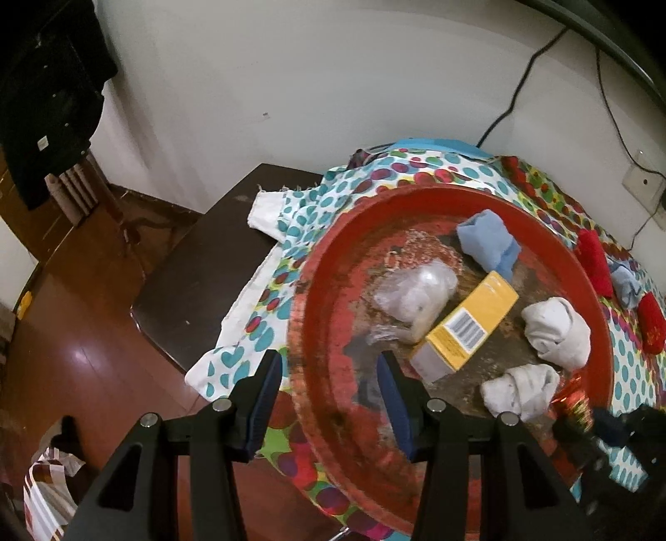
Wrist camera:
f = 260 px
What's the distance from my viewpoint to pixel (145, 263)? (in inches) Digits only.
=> 40.1
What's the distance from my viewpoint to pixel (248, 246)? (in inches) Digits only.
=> 17.7
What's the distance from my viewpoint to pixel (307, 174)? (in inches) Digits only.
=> 21.9
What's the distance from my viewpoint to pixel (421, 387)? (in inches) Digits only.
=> 3.4
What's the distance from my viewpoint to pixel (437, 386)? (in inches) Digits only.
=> 6.8
